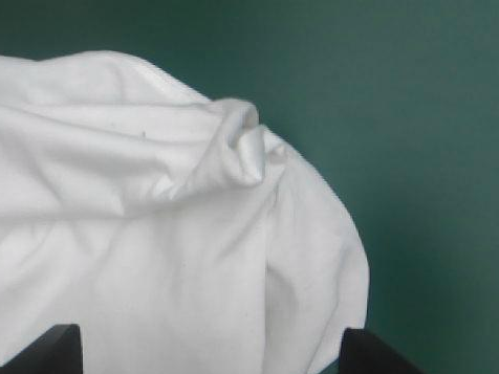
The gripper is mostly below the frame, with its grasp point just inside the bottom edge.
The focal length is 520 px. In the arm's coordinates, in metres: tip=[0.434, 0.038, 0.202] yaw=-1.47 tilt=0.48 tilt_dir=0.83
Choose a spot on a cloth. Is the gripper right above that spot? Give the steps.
Cloth: pixel (71, 189)
Going straight down, the gripper lands at: (283, 302)
Error right in the image ~ -0.094 m
Error up in the image ~ 0.047 m
Image right, in the arm's axes = (cos(yaw), sin(yaw)) = (cos(-1.47), sin(-1.47)) = (0.101, -0.995)
Image up, in the arm's axes = (-sin(yaw), cos(yaw)) = (0.995, 0.101)
Move = error right * image right + error up * image up = -0.094 * (0.101, -0.995) + 0.047 * (0.995, 0.101) = (0.037, 0.098) m
Target = tip + move = (0.434, 0.038) + (0.037, 0.098) = (0.471, 0.136) m
Length of the move = sqrt(0.037**2 + 0.098**2) = 0.105 m
Lined up (within 0.02 m)? 0.105 >= 0.02, so no
